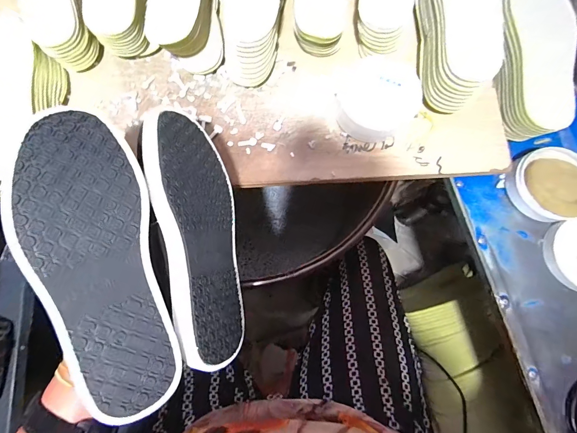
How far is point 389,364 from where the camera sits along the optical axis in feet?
1.443

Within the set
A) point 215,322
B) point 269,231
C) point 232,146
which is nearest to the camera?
point 215,322

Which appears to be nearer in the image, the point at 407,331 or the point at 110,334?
the point at 110,334

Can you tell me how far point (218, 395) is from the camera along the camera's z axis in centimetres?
44.7

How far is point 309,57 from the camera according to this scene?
455mm

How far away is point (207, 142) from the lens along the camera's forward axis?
0.334 meters

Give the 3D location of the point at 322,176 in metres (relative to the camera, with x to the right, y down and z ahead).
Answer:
(0.045, -0.057, 0.430)

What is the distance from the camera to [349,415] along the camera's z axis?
1.300 ft

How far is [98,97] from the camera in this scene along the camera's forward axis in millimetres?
436

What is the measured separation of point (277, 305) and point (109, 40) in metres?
0.777

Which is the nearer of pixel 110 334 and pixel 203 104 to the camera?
pixel 110 334

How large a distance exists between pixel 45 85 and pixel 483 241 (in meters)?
0.652

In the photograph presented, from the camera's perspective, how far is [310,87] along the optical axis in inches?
17.68

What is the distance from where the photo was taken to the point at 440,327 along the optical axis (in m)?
0.691

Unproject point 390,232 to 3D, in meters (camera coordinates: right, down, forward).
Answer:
(0.336, 0.051, 1.069)

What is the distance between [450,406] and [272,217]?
1.850 ft

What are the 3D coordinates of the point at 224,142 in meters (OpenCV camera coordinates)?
(-0.093, -0.106, 0.429)

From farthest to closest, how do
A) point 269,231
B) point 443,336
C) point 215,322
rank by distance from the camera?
point 269,231
point 443,336
point 215,322

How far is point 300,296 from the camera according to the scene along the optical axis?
0.932 meters

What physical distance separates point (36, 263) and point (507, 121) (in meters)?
0.576

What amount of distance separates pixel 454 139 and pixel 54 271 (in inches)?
18.88

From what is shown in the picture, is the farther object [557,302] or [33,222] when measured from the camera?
[557,302]

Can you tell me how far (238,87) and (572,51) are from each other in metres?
0.470
